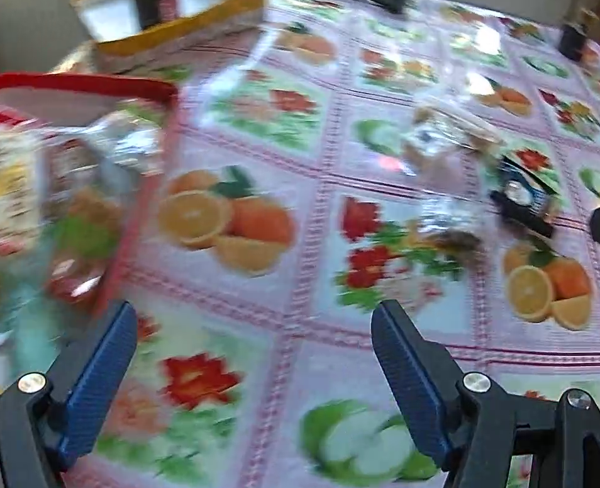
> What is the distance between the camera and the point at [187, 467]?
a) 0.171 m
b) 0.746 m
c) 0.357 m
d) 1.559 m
a
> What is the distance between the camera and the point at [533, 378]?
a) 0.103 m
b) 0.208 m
b
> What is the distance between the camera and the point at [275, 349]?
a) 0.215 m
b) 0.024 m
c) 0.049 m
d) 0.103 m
a
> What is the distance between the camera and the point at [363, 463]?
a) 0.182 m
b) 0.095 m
a
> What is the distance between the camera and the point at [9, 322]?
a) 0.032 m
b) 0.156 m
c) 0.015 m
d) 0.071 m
b
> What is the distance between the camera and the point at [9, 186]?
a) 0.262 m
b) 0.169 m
b
